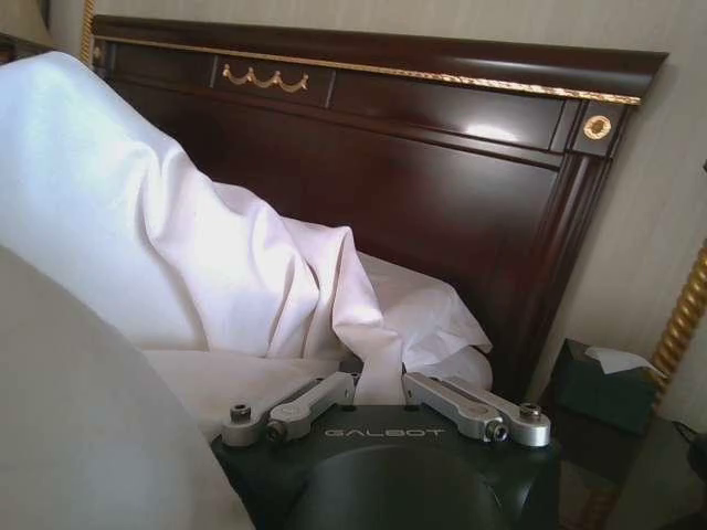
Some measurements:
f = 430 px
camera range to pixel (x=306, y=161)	120.3 centimeters
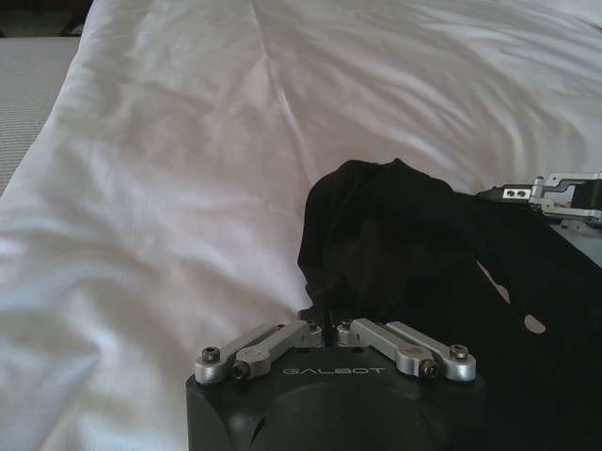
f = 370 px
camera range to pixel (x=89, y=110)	44.2 centimeters
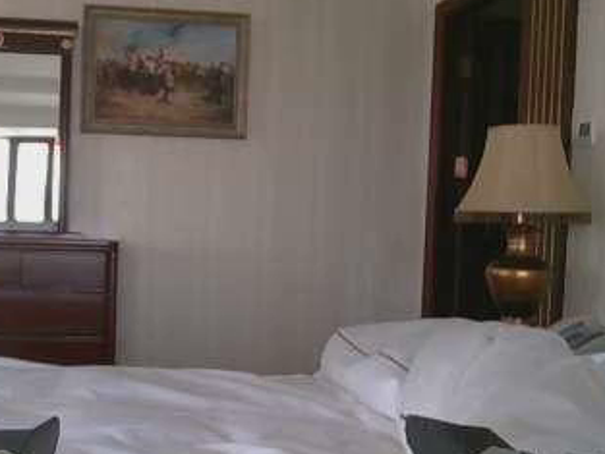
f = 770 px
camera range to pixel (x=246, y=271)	369.8 centimeters
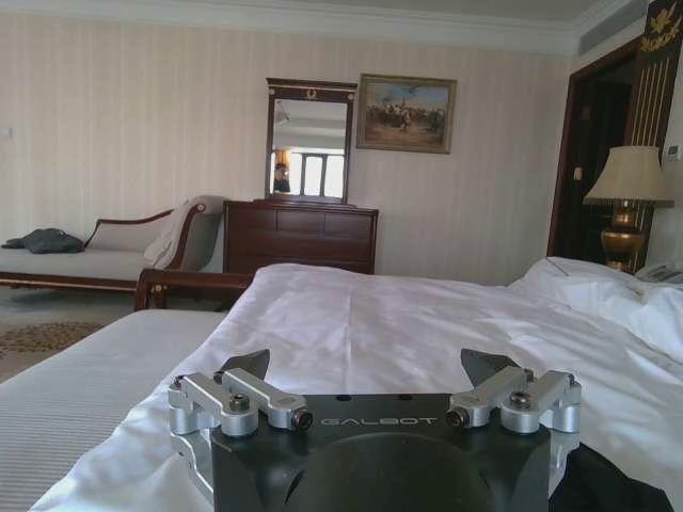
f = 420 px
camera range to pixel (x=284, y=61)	340.2 centimeters
